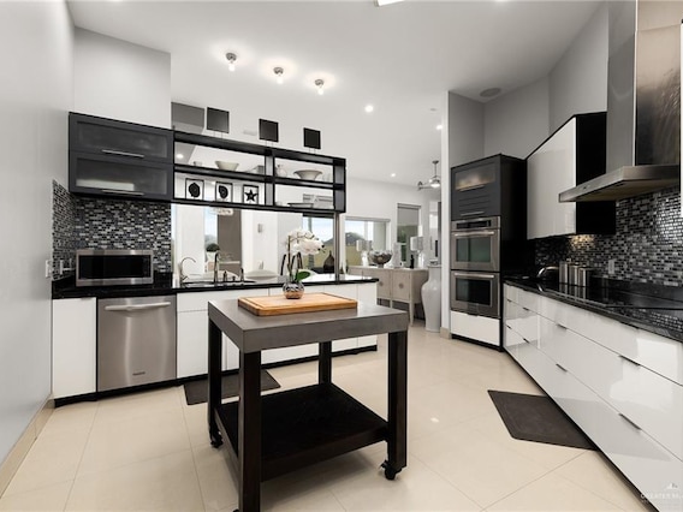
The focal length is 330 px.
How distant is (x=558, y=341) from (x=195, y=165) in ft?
11.9

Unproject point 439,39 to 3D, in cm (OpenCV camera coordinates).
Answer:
(98, -218, 339)

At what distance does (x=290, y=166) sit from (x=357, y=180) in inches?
87.8

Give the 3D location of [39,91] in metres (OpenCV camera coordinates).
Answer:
(-1.92, -1.04, 2.01)

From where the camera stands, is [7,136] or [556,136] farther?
[556,136]

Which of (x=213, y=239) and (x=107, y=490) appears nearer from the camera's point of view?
(x=107, y=490)

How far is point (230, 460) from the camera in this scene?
1746mm

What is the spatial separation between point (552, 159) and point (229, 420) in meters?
3.57

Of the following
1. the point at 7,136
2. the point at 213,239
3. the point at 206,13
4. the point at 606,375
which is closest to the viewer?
the point at 7,136

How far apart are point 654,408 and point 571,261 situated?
2376 millimetres

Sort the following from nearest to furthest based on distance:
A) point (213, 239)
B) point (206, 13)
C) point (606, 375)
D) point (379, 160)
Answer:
point (606, 375), point (206, 13), point (213, 239), point (379, 160)

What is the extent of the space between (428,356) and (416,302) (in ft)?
6.76

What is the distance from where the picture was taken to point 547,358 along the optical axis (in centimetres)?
268

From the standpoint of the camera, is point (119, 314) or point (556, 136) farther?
point (556, 136)

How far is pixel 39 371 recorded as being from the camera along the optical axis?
80.0 inches

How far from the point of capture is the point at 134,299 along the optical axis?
261 cm

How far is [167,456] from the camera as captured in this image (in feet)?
6.07

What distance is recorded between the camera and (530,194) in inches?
151

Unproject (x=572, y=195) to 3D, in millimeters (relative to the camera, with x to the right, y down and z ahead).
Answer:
(1803, -477, 2699)

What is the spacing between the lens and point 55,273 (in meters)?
2.49

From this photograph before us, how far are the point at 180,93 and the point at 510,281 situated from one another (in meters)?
4.62

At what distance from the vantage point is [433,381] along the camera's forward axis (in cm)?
305

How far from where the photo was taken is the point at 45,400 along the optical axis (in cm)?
214
